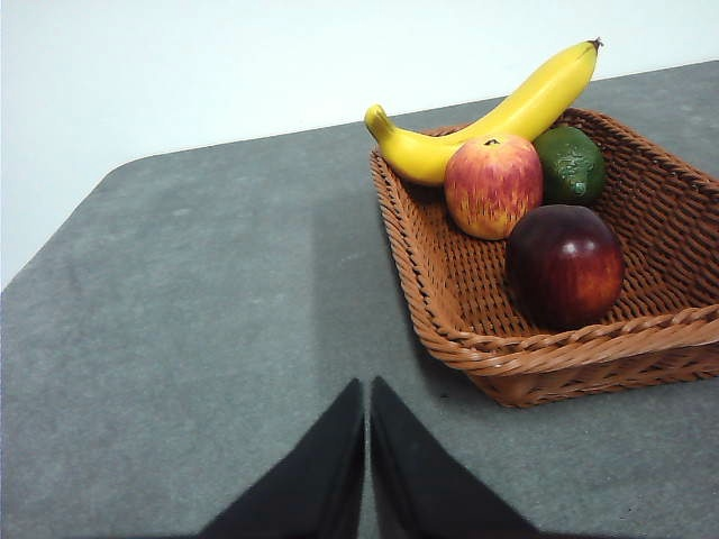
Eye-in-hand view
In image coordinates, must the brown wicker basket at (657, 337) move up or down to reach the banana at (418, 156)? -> Up.
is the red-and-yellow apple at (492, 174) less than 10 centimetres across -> Yes.
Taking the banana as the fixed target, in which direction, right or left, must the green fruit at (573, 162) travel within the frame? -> Left.
